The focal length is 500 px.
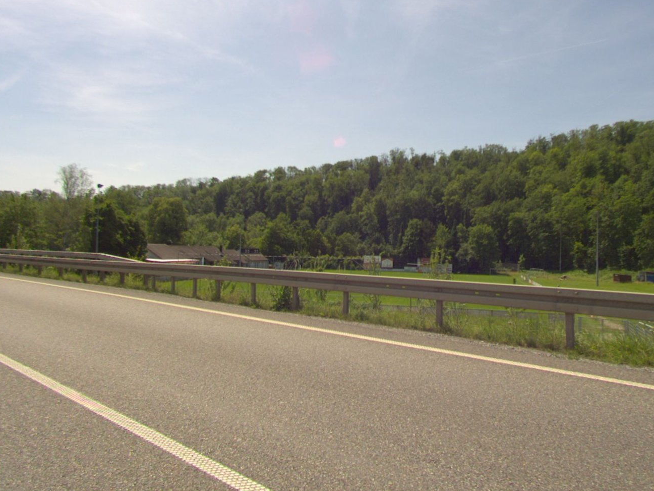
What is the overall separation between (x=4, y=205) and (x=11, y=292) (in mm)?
70094

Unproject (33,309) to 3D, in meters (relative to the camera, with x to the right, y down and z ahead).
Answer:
(-5.97, 1.24, 10.77)

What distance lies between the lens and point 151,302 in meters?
11.4

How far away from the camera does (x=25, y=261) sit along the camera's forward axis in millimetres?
19996

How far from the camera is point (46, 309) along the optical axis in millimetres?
10690

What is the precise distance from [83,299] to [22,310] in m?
1.55

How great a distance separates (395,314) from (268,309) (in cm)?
1409

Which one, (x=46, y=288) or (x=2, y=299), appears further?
(x=46, y=288)

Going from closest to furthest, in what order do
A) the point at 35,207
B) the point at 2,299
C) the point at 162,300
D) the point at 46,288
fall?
1. the point at 162,300
2. the point at 2,299
3. the point at 46,288
4. the point at 35,207

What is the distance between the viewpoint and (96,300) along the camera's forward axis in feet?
39.7

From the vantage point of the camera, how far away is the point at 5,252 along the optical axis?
50.7 ft

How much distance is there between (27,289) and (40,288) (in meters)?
0.40

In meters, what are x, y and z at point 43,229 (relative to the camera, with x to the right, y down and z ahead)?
(-39.67, -2.31, 73.58)

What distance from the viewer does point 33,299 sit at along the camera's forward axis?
12.4 metres

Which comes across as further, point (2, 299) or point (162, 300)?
point (2, 299)

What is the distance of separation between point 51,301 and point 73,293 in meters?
1.58

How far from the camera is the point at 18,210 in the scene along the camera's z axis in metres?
71.4

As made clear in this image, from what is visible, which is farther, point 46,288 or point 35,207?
point 35,207

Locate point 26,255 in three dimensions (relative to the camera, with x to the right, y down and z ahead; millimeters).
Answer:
(-11876, 336, 20919)

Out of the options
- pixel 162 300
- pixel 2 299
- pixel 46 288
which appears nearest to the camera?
pixel 162 300

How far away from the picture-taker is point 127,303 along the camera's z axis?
37.8ft

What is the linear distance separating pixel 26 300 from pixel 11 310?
78.4 inches

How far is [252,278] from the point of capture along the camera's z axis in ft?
35.8
